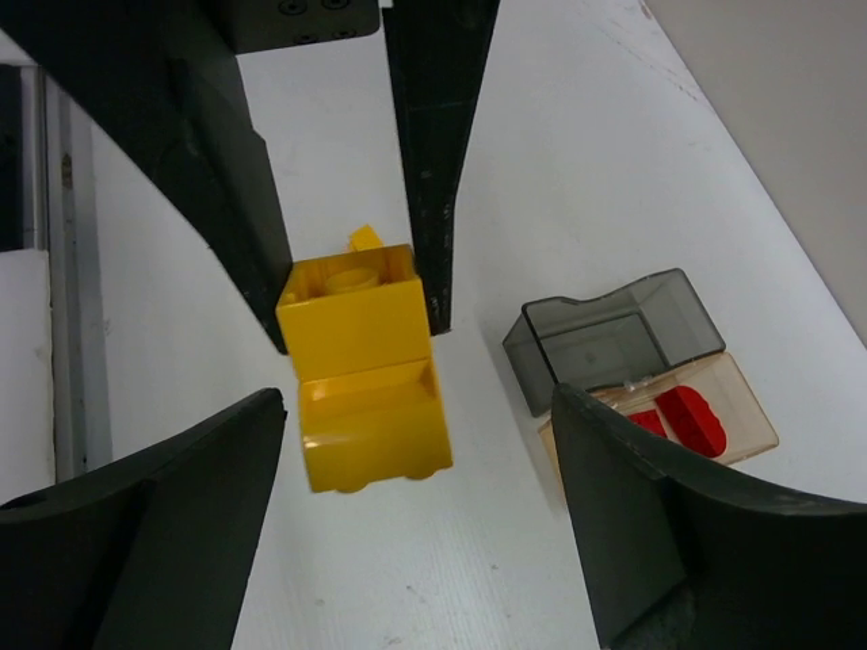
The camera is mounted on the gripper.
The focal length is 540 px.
A gripper closing on the yellow lego seen at (350, 310) needs an opening of about 31 mm.
